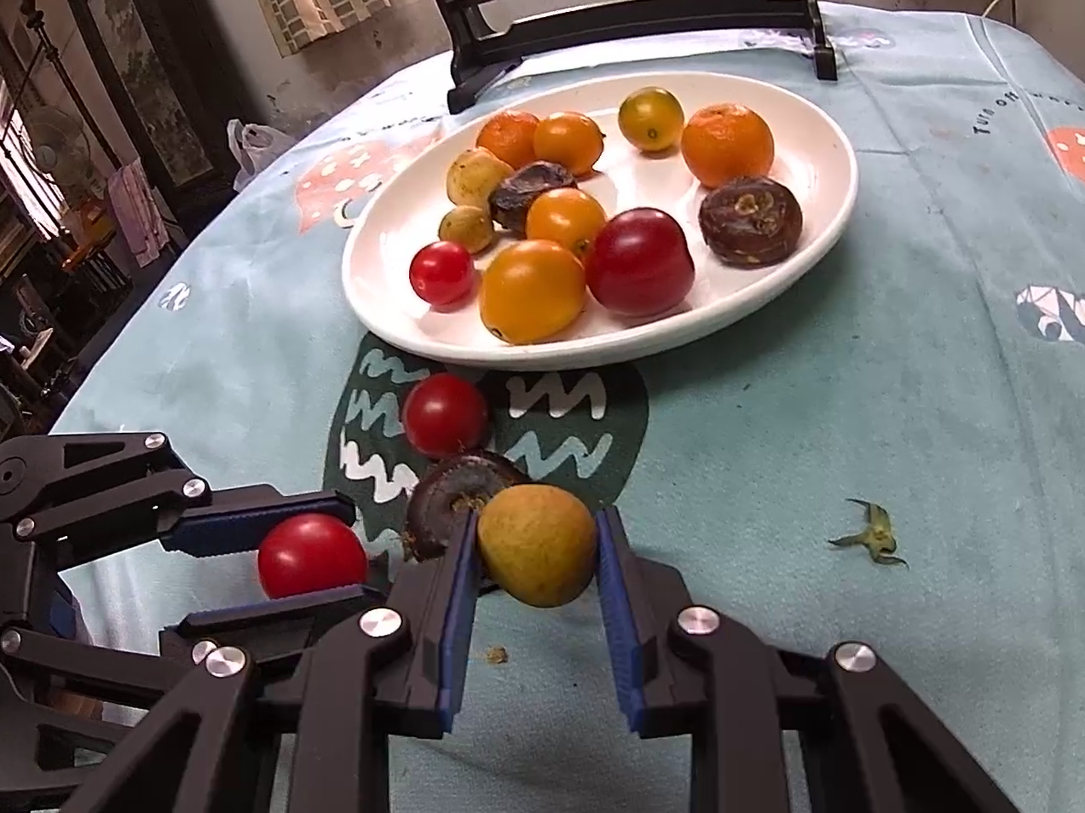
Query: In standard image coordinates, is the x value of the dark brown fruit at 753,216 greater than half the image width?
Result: yes
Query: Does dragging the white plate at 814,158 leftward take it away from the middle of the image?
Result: no
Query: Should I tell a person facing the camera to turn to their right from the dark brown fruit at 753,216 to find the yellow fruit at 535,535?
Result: yes
